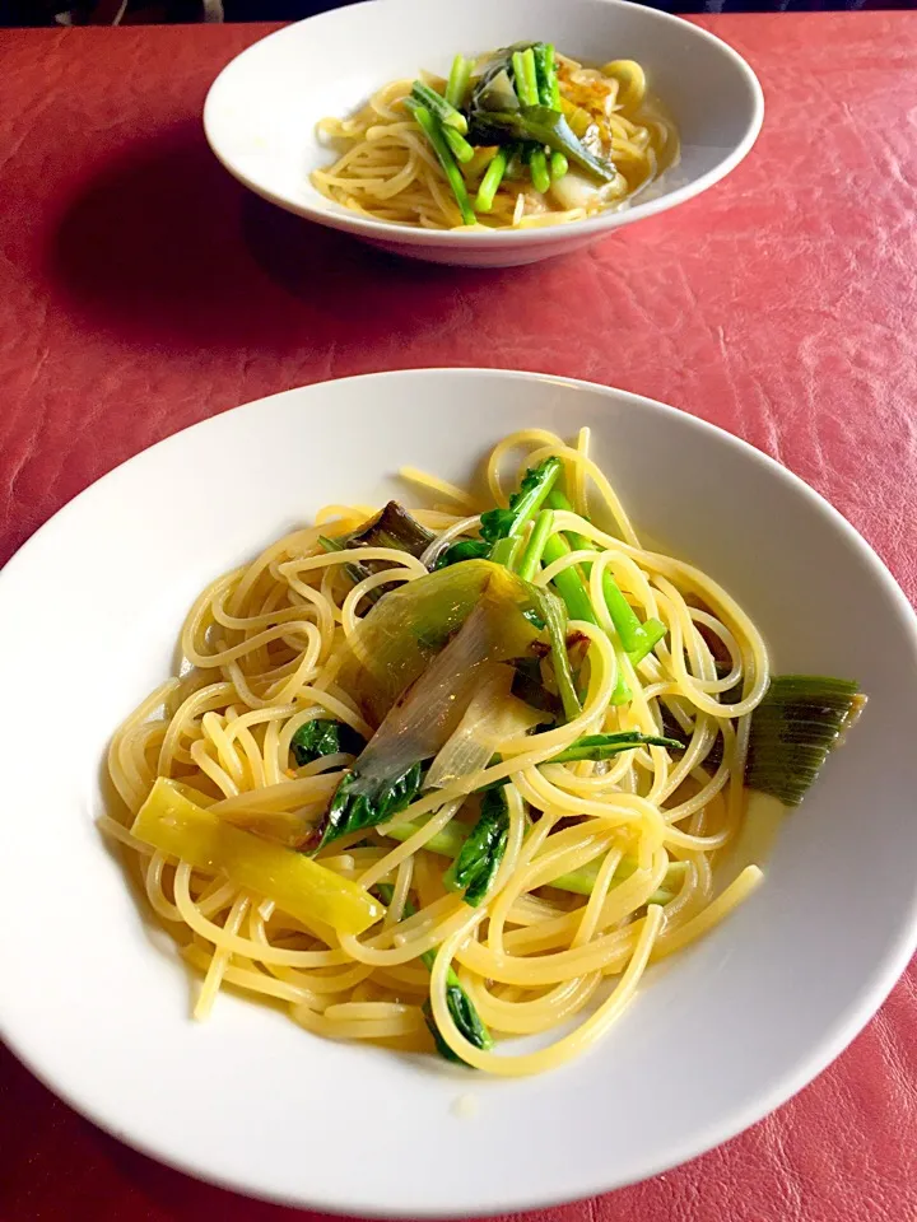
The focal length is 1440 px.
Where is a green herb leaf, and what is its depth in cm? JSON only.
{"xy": [611, 746], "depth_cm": 34.2}
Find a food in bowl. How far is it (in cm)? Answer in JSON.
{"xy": [464, 765], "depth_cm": 33.3}
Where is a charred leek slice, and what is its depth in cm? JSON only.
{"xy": [797, 732], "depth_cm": 34.0}
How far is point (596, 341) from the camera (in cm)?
49.6
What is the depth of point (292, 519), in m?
0.399
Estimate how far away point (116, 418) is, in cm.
46.6
